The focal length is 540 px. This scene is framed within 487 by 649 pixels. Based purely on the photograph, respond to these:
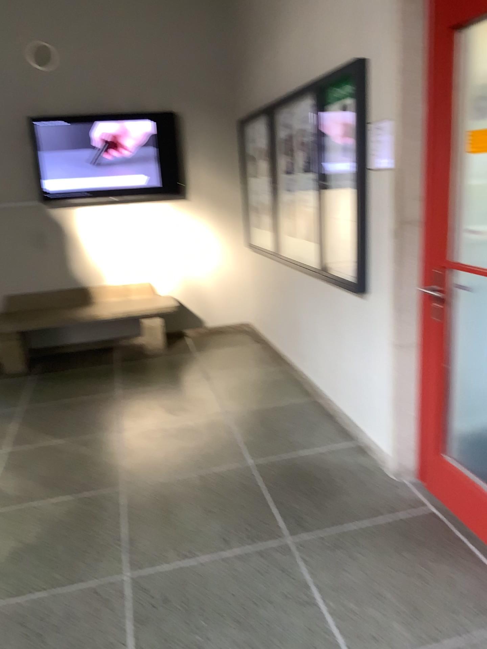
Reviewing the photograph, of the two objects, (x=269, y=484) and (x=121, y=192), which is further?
(x=121, y=192)

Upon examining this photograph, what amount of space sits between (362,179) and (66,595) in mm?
2280

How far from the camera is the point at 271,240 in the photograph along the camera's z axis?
441 centimetres

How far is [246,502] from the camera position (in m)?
2.61

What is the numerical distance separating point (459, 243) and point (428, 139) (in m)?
0.44

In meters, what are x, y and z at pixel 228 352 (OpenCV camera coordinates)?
(-0.14, 0.27, 4.84)

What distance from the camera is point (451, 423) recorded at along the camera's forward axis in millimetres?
2379

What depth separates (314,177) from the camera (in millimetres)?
3301

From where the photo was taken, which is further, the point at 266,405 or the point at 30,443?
the point at 266,405

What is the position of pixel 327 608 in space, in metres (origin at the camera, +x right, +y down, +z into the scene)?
(0.30, 1.03, 1.95)

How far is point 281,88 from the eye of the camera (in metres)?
3.77

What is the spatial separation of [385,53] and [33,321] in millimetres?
3564

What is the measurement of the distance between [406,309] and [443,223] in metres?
0.46

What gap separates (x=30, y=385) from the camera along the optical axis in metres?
4.39

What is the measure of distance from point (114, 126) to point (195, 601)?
404 cm

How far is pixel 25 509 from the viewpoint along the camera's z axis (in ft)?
8.74

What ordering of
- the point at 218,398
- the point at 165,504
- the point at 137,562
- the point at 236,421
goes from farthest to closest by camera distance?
the point at 218,398 > the point at 236,421 > the point at 165,504 > the point at 137,562

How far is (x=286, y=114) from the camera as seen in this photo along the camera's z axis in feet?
12.1

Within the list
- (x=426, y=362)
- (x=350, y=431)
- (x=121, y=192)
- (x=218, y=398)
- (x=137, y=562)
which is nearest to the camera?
(x=137, y=562)

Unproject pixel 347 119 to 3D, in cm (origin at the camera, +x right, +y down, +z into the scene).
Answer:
(53, -105, 280)

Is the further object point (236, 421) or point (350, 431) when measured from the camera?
point (236, 421)

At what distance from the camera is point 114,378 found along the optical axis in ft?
14.5

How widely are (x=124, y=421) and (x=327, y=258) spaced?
1696 mm
